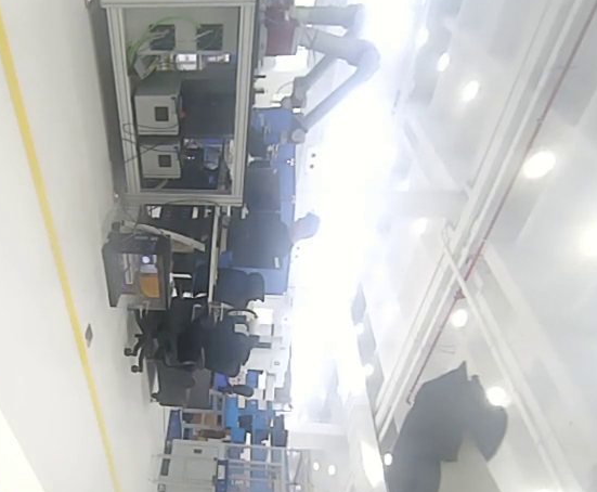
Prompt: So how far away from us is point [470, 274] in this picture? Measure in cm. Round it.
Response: 642 cm.

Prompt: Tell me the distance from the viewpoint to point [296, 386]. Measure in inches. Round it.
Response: 266 in.

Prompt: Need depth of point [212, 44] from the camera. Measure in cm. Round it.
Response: 300 cm.

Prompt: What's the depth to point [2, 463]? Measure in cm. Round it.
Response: 49 cm.

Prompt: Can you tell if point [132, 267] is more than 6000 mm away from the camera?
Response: No.

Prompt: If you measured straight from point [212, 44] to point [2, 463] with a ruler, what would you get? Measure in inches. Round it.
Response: 112 in.

